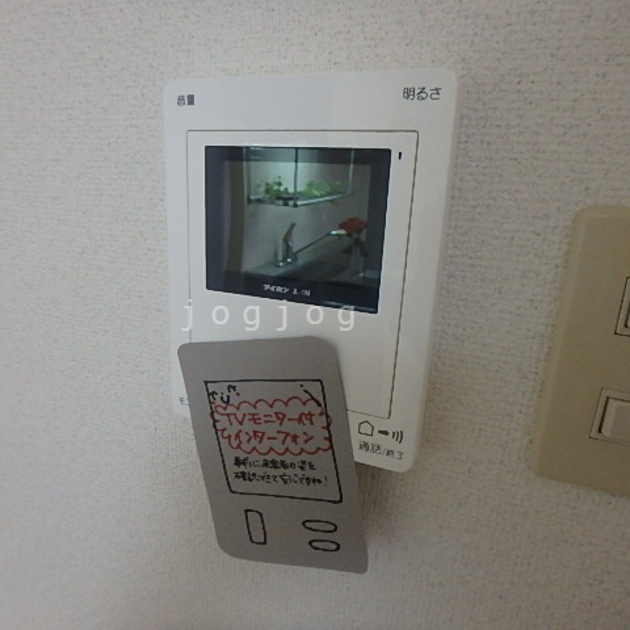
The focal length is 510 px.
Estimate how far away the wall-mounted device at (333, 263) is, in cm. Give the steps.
Edge pixels: (382, 70), (384, 470)
True span ≈ 19.4 cm
Apparent span = √((384 − 382)² + (470 − 70)²) = 400 px
Distance = focal length × true span ÷ apparent span = 510 × 19.4 ÷ 400 = 24.7 cm
